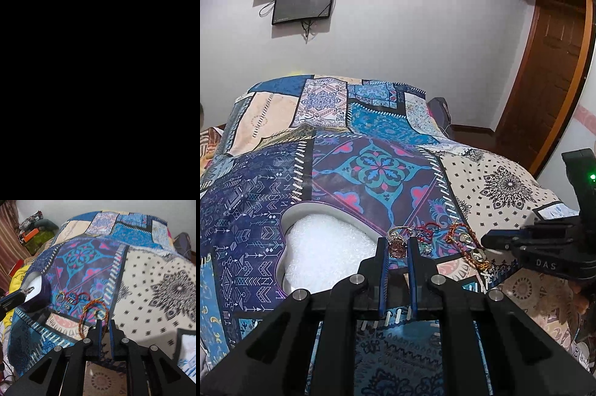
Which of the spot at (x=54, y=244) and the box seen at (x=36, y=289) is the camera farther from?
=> The farther one is the spot at (x=54, y=244).
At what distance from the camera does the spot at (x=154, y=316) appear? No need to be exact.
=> That's 104 mm.
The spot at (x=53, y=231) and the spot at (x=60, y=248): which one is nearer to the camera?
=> The spot at (x=60, y=248), I think.
